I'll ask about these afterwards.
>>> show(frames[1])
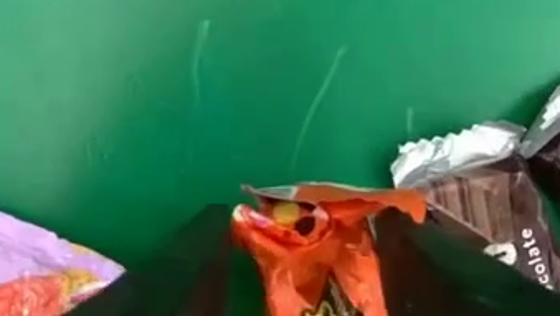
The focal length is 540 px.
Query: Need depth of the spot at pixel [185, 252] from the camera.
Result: approx. 3.1 inches
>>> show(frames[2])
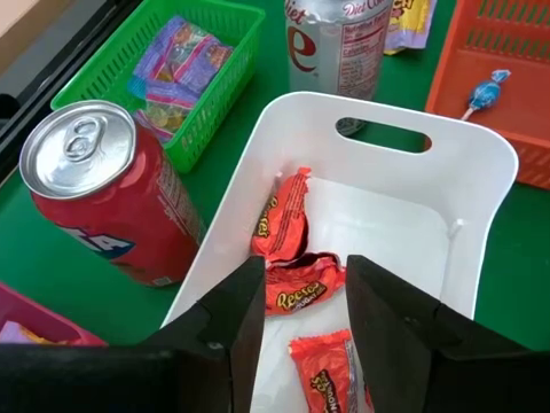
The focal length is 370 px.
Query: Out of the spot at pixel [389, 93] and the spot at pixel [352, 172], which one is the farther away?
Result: the spot at pixel [389, 93]
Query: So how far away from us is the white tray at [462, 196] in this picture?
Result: approx. 9.1 inches
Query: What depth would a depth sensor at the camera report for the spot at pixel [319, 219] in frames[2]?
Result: approx. 10.5 inches
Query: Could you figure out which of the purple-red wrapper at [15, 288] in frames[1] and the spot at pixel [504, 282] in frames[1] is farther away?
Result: the purple-red wrapper at [15, 288] in frames[1]
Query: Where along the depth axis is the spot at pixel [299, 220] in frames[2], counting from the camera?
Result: approx. 9.4 inches
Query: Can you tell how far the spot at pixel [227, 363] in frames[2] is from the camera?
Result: approx. 2.2 inches
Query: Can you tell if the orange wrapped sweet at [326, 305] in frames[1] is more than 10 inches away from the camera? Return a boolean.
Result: false
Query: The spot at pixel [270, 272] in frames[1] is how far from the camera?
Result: approx. 3.8 inches
